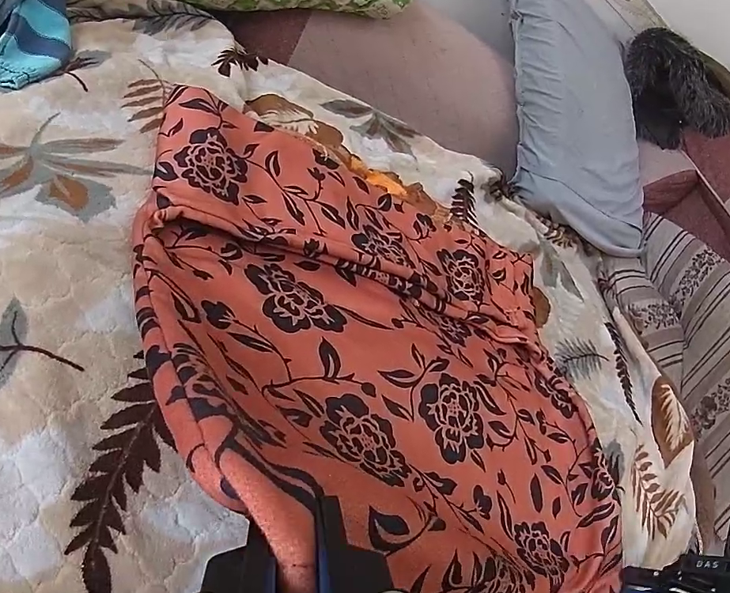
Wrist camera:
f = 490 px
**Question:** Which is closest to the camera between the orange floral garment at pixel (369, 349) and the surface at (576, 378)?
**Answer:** The orange floral garment at pixel (369, 349)

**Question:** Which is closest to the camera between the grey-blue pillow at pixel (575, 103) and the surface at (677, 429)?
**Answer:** The surface at (677, 429)

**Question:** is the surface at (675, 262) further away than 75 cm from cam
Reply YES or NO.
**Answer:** YES

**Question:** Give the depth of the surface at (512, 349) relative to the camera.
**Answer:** 52.7 cm

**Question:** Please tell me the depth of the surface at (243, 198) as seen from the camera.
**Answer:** 39.4 cm

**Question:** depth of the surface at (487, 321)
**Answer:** 50.3 cm

